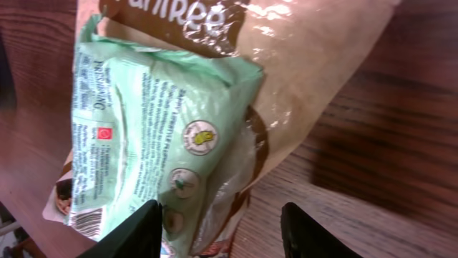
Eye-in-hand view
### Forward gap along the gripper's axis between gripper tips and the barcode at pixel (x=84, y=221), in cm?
1.4cm.

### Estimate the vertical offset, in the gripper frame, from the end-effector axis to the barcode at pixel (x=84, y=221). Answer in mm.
Down 21mm.

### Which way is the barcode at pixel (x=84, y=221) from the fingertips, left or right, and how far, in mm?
Left 72mm.

